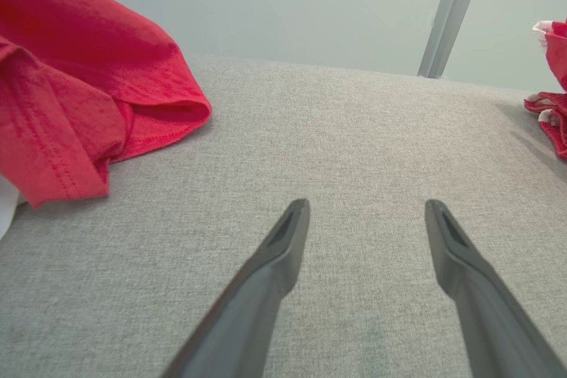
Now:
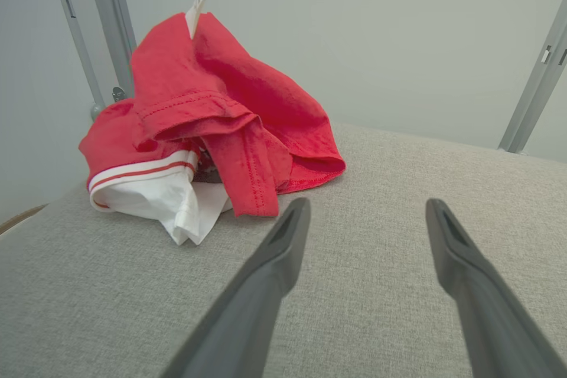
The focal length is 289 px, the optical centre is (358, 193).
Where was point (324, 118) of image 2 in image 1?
[171, 46]
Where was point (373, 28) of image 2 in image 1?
out of view
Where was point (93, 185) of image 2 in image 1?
out of view
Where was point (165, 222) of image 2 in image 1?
out of view
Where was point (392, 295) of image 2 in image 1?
hidden
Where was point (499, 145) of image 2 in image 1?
[418, 71]
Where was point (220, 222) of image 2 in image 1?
[22, 217]
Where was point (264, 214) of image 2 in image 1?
[81, 195]
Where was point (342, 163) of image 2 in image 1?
[206, 107]
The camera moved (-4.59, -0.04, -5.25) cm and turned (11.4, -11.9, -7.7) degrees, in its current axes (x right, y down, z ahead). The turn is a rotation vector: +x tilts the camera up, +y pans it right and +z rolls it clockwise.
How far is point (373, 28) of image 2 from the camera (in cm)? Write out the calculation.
Same point in image 1: out of view, so can't triangulate
Depth ≈ 64.0 cm
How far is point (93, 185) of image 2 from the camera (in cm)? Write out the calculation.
Same point in image 1: out of view, so can't triangulate
Depth ≈ 21.2 cm
